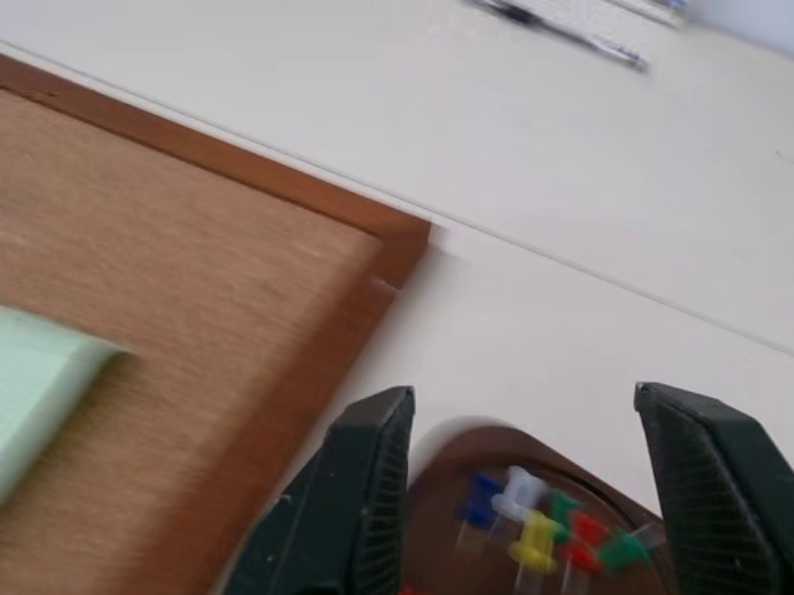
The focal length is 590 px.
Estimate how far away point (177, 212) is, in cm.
20.7
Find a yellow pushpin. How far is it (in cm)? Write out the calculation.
Pixel: (532, 551)
Opposite edges: (516, 594), (550, 519)
Span in the image = √((550 - 516)² + (594 - 519)²) = 82 px
True span ≈ 2.2 cm
Distance = focal length × true span / span in the image = 590 × 2.2 / 82 = 15.8 cm
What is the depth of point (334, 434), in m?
0.078
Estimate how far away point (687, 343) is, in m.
0.237
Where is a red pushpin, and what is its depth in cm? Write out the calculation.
Pixel: (588, 533)
Opposite edges: (561, 551), (599, 563)
Span in the image = √((599 - 561)² + (563 - 551)²) = 40 px
True span ≈ 1.1 cm
Distance = focal length × true span / span in the image = 590 × 1.1 / 40 = 16.2 cm
